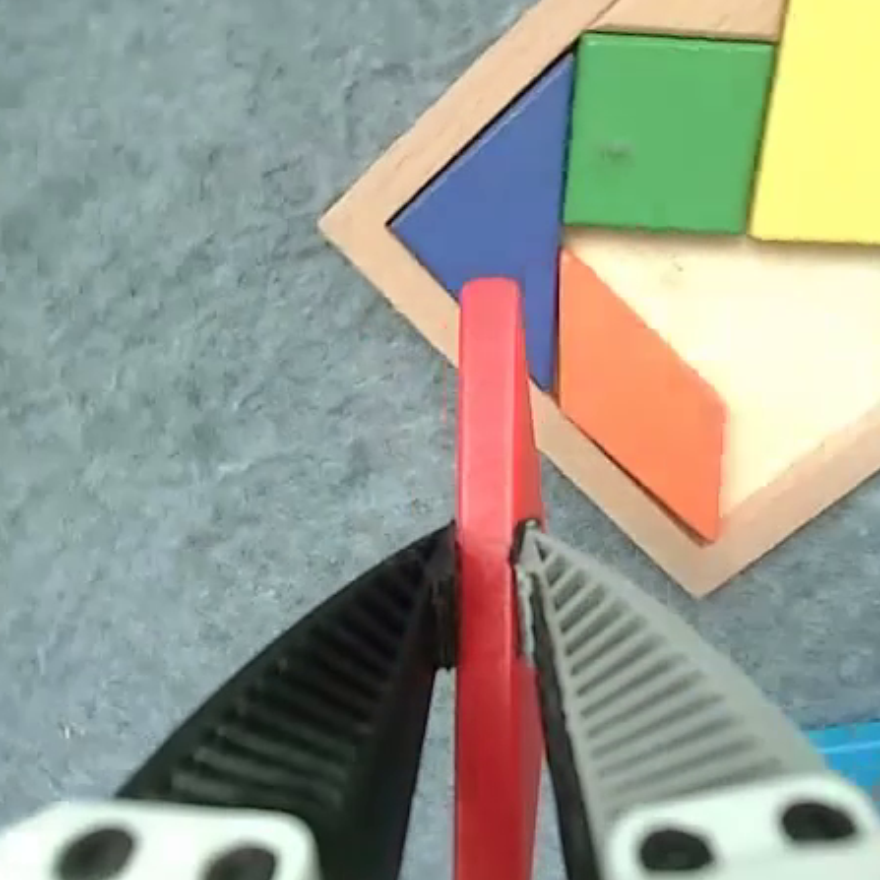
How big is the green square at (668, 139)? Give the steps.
Physical size ≈ 3.4 cm
Edge pixels: (662, 228), (675, 38)
Apparent size = sqrt((675 - 662)^2 + (228 - 38)^2) = 190 px
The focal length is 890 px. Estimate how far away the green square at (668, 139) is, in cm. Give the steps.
Depth = focal length * physical size / apparent size = 890 * 3.4 / 190 = 15.9 cm
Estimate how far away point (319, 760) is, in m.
0.086
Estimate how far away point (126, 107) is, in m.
0.176
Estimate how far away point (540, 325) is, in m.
0.181
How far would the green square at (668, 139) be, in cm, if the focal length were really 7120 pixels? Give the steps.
Depth = focal length * physical size / apparent size = 7120 * 3.4 / 190 = 127.4 cm
